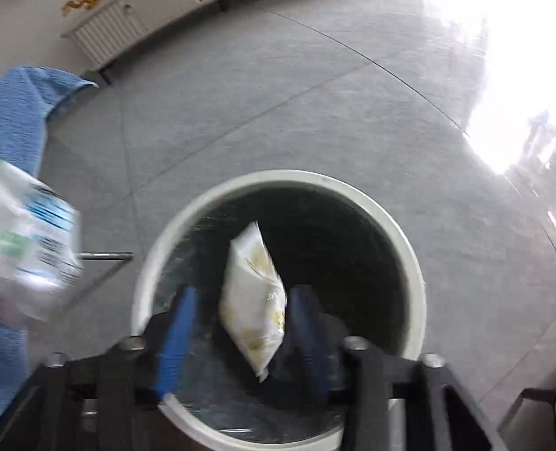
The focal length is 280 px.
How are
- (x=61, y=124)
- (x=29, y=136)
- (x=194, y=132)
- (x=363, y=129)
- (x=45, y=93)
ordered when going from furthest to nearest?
(x=61, y=124), (x=194, y=132), (x=363, y=129), (x=45, y=93), (x=29, y=136)

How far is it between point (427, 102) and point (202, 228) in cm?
64.5

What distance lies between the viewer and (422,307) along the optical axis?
178 millimetres

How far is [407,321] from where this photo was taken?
7.02 inches

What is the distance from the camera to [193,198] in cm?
60.8

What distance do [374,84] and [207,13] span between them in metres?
1.111

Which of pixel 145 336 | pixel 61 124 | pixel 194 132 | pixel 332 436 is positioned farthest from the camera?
pixel 61 124

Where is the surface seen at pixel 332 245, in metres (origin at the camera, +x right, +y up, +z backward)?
(0.063, -0.023, -0.313)

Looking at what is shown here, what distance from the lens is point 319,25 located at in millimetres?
837

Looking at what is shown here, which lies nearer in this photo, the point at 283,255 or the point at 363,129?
the point at 283,255

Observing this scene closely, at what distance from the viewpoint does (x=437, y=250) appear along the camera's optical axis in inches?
17.18

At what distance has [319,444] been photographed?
0.145m

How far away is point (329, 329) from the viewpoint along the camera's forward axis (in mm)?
86

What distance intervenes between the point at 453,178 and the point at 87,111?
1450mm

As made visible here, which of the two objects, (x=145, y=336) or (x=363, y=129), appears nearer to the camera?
(x=145, y=336)

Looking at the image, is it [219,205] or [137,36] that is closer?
[219,205]

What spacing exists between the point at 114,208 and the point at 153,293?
555 mm

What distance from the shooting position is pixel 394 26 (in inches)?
29.83

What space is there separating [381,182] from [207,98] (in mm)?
580

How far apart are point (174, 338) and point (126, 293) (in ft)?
1.842

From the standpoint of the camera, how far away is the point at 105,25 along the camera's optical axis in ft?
2.657

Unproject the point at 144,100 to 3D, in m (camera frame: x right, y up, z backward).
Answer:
(-0.489, 0.474, -0.867)

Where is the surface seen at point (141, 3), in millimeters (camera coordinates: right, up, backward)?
(-576, 1018, -818)
